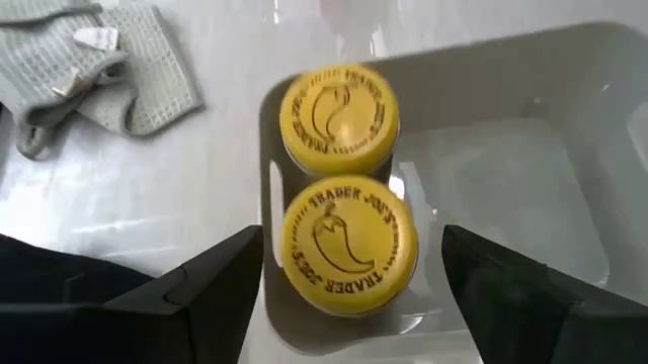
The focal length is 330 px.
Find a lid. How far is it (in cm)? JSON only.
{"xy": [349, 246], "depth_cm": 11.2}
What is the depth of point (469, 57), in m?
0.17
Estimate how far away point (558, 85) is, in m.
0.20
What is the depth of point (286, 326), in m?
0.14
